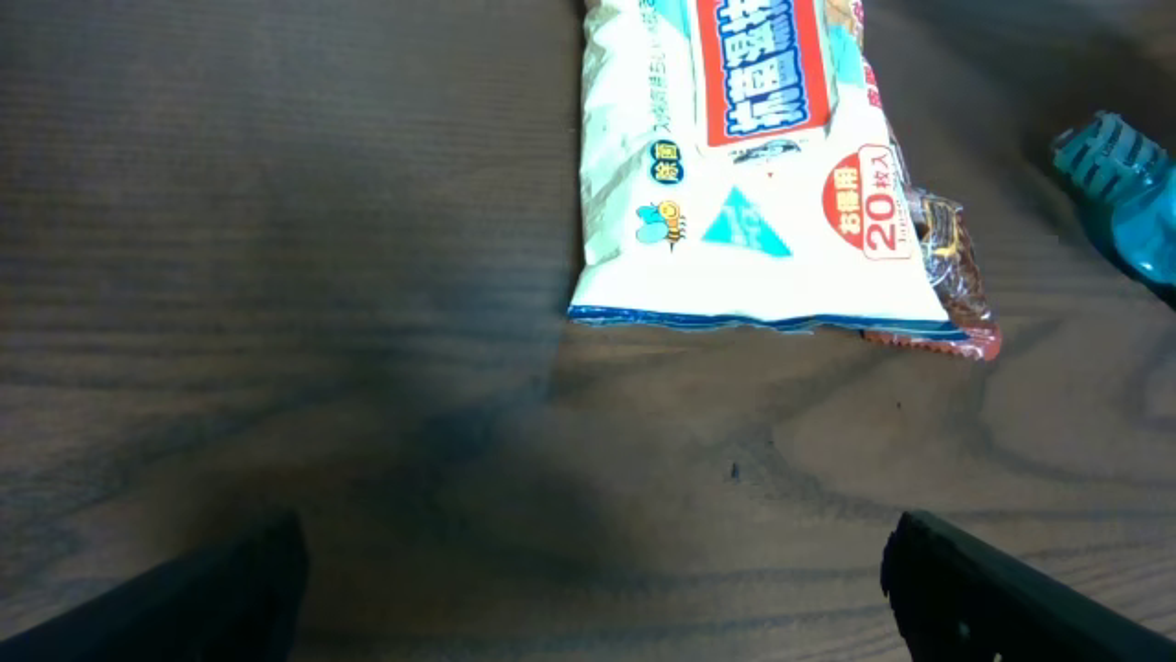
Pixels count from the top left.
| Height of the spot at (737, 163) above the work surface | 3.5 cm. |
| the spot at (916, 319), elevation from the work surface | 3.1 cm. |
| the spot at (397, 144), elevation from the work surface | 0.0 cm. |
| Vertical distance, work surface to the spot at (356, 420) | 0.0 cm. |
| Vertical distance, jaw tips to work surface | 7.7 cm. |
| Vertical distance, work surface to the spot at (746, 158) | 3.6 cm. |
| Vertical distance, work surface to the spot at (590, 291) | 2.0 cm. |
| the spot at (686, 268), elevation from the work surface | 2.8 cm. |
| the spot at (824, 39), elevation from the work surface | 6.0 cm. |
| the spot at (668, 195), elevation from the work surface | 3.2 cm. |
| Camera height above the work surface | 17.4 cm. |
